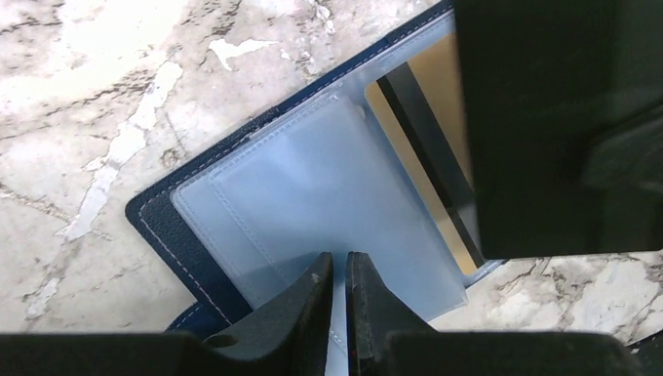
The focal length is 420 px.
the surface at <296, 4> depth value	5.6 inches
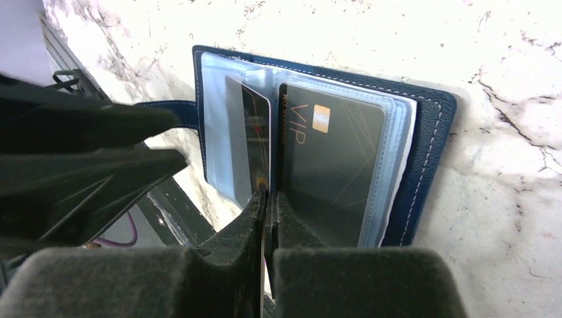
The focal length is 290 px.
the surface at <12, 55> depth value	20.6 inches
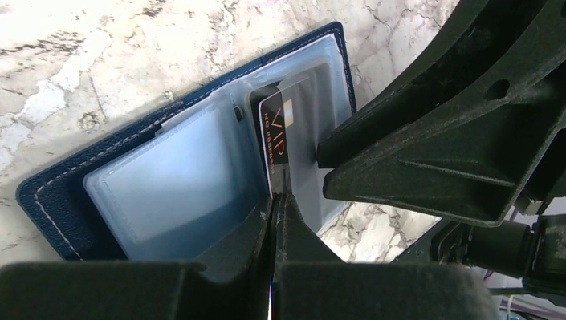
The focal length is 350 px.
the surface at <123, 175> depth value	4.7 inches
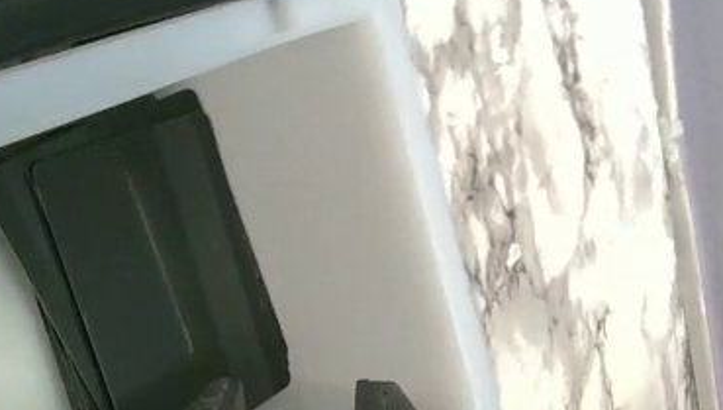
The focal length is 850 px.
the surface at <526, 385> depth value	14.3 inches
